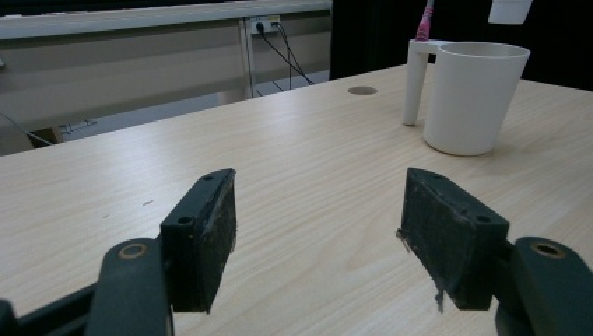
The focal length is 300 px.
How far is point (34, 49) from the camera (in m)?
1.117
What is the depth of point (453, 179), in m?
0.267
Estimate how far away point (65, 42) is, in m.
1.157
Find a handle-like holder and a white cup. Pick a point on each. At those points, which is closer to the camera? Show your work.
Handle-like holder: at (421, 48), depth: about 31.8 cm
White cup: at (479, 66), depth: about 25.4 cm
Compare the depths: 25.4 < 31.8
Closer to the camera: white cup
